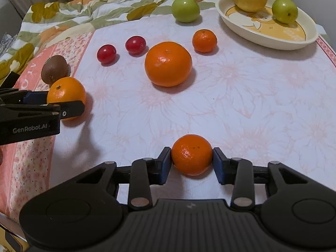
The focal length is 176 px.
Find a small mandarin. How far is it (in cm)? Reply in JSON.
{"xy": [192, 153], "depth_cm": 12.9}
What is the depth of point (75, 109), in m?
0.17
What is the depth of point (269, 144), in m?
0.17
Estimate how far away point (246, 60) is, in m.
0.24
